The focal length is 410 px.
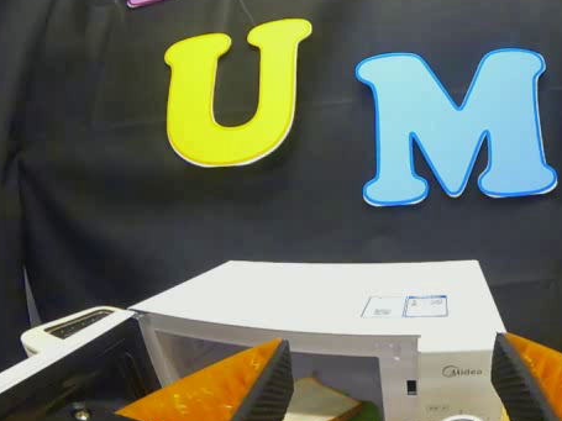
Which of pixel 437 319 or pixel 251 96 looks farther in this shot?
pixel 251 96

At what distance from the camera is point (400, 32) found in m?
0.631

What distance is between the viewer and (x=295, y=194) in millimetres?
701

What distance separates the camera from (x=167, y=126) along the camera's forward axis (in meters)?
0.776

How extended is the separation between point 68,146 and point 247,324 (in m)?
0.767

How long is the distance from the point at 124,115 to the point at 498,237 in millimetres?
813

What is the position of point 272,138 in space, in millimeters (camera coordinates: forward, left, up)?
(701, 18, 145)

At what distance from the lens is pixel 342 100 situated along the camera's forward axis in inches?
26.35

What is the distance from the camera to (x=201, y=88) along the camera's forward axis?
0.751 metres

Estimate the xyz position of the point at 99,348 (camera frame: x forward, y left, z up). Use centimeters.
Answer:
(33.5, 18.5, -15.1)

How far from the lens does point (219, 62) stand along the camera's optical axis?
74.8 cm

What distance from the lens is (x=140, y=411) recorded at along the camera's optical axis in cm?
9.7

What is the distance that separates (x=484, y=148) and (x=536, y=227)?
18.5 cm

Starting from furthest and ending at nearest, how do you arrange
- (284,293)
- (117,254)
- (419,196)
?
(117,254), (419,196), (284,293)

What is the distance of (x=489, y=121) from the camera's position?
589 mm

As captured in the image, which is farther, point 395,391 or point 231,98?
point 231,98

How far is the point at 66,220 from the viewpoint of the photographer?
88.4 cm

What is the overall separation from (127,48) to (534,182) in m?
0.924

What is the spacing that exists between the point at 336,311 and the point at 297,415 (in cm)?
18.4

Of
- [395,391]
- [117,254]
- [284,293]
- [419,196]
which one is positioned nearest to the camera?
[395,391]

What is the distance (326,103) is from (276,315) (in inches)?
17.77

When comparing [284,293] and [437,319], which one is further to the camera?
[284,293]

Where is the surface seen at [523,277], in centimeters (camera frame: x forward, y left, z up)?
(58.0, -41.0, -14.2)
